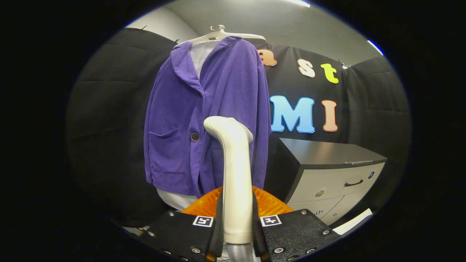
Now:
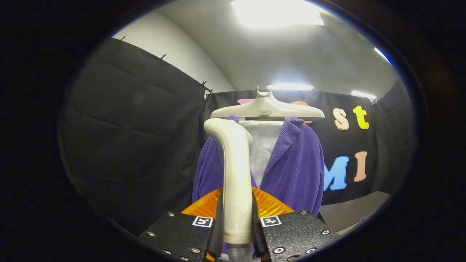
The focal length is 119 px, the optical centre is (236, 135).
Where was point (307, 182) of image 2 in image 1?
[242, 73]
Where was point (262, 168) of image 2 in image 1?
[202, 66]
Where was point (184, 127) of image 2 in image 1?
[153, 75]
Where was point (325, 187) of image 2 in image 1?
[291, 127]
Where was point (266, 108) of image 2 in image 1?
[215, 34]
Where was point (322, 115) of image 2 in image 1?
[263, 38]
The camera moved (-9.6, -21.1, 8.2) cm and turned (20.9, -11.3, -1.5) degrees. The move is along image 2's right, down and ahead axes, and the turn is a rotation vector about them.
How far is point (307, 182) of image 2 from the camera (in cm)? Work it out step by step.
In image 1: (242, 73)
Lens distortion: too large to triangulate
Depth by eye ≈ 23.5 cm
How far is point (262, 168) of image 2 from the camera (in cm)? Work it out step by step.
In image 1: (202, 66)
Lens distortion: too large to triangulate
Depth by eye ≈ 28.4 cm
